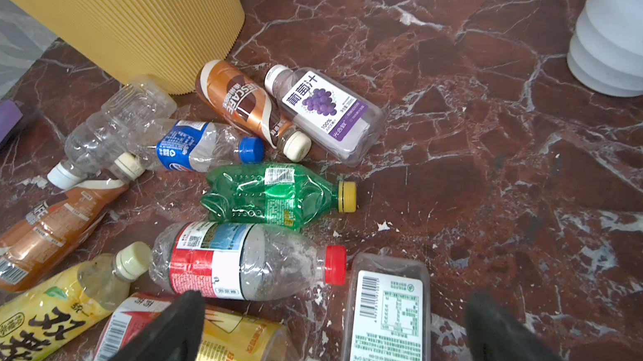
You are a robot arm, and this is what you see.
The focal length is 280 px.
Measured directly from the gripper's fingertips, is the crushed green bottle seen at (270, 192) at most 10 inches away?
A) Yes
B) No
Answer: A)
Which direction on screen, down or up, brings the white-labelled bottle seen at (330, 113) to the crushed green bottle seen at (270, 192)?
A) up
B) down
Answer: B)
